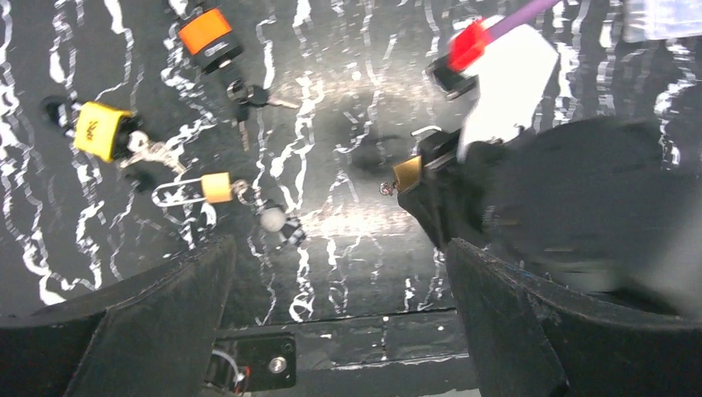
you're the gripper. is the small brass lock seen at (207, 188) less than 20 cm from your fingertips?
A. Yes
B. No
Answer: B
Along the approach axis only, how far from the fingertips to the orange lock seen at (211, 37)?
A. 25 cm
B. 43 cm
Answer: A
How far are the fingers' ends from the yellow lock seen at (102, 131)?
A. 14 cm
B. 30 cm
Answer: B
